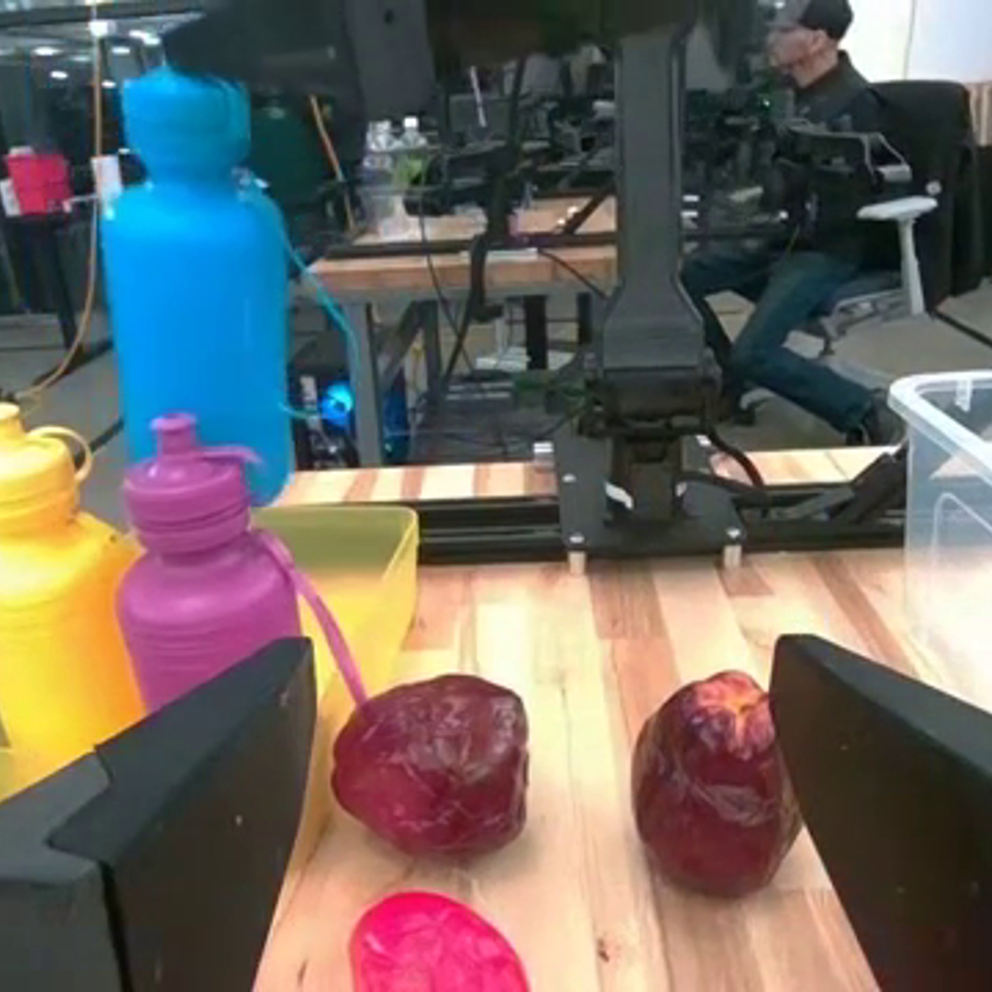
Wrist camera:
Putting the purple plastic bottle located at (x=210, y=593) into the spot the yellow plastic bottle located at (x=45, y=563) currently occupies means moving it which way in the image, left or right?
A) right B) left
B) left
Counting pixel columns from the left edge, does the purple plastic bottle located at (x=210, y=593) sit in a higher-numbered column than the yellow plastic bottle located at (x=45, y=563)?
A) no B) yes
B) yes
